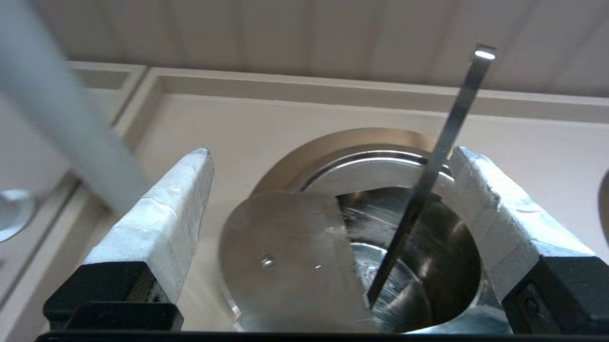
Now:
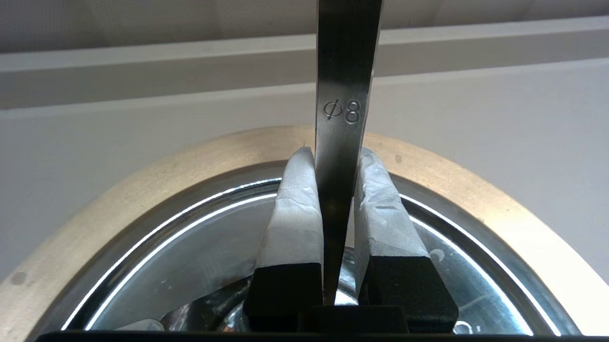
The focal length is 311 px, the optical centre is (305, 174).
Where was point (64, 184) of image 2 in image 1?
[305, 140]
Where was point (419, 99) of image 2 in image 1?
[492, 135]
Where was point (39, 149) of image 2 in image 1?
[292, 123]
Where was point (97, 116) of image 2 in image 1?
[316, 113]
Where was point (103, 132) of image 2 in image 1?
[320, 121]
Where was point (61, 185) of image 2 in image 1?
[304, 141]
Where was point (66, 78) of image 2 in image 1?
[306, 92]
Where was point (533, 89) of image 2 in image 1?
[570, 142]
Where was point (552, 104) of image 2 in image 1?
[581, 153]
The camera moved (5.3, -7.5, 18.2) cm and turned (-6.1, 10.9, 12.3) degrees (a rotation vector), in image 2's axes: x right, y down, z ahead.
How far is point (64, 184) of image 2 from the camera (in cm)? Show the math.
Same point in image 1: (305, 140)
Lens distortion: small
Without the rotation = (305, 140) rotated by (6.1, -10.9, -12.3) degrees = (234, 112)
Shift in x = 234 - 64 = 170 px
Pixels from centre = 234 - 305 = -71 px
Depth = (focal length * move right - pixels from centre * move ahead) / shift = (311 * 5.3 - (-71) * 18.2) / 170 = (1648.3 - (-1292.2)) / 170 = 2940.5 / 170 = 17.3 cm
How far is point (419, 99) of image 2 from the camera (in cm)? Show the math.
Same point in image 1: (492, 135)
Lens distortion: small
Without the rotation = (492, 135) rotated by (6.1, -10.9, -12.3) degrees = (408, 75)
Shift in y = 75 - 99 = -24 px
Pixels from centre = 75 - 174 = -99 px
Depth = (focal length * move down - pixels from centre * move ahead) / shift = (311 * (-7.5) - (-99) * 18.2) / (-24) = (-2332.5 - (-1801.8)) / (-24) = -530.7 / (-24) = 22.1 cm
